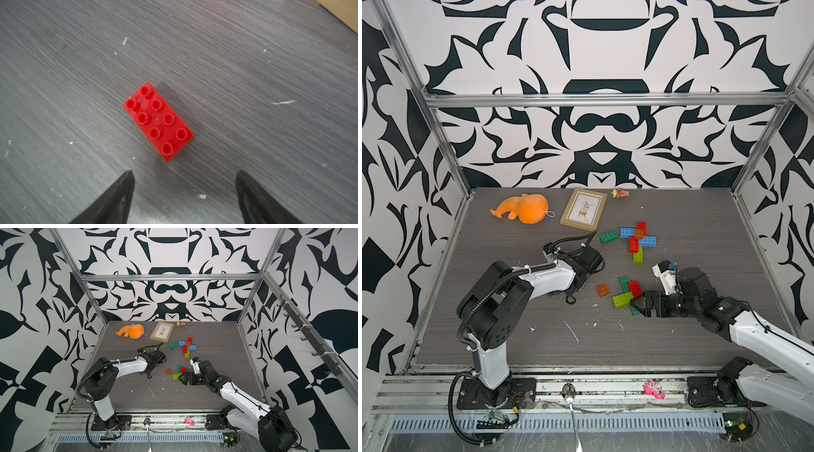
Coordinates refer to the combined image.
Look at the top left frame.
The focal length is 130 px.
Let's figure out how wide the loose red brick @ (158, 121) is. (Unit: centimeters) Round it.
3

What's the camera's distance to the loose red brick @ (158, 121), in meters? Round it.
0.10

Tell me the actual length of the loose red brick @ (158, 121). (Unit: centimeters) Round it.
6

